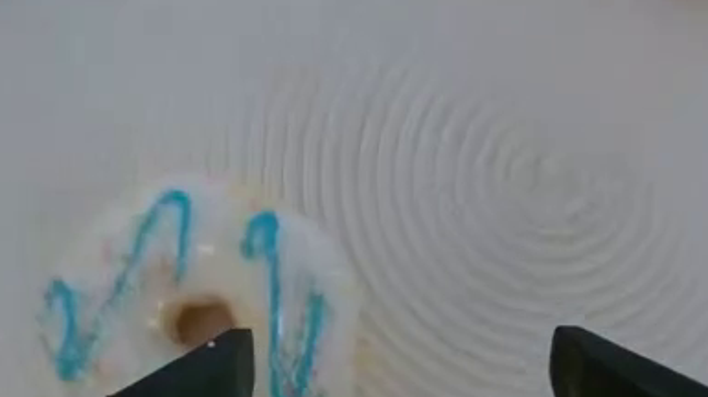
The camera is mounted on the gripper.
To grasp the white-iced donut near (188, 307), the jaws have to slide left.
